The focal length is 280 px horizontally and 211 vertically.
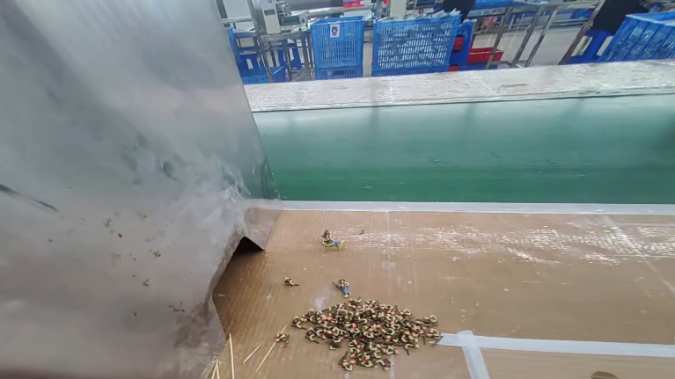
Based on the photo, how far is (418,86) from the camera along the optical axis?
3.332ft

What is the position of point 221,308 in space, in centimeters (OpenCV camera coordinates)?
(-13.5, 18.1, 28.5)

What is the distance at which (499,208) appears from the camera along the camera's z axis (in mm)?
438

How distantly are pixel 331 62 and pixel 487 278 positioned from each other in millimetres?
2476

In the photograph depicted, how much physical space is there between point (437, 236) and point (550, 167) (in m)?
0.328

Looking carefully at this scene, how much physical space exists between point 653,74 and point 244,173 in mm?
1139

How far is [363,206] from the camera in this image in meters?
0.451

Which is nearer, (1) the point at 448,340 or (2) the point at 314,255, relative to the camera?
(1) the point at 448,340

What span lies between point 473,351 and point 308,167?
49.3 cm

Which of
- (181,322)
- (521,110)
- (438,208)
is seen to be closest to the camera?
(181,322)

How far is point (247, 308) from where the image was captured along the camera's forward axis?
0.933 ft

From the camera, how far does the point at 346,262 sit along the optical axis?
34.5 cm

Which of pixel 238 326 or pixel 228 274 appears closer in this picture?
pixel 238 326

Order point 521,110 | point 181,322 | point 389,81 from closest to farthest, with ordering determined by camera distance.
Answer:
point 181,322
point 521,110
point 389,81

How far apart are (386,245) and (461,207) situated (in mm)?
152

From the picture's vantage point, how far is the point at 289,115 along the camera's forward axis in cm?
87.5

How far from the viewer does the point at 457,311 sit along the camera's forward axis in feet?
0.903

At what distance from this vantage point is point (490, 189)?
49.6 cm

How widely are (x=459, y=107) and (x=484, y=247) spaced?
63.0 centimetres

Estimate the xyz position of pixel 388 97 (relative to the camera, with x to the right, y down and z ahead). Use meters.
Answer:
(0.141, -0.335, 0.939)

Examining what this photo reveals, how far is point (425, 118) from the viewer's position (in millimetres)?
812

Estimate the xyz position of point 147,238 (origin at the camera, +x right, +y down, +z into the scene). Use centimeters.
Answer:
(-12.1, 4.1, 16.6)
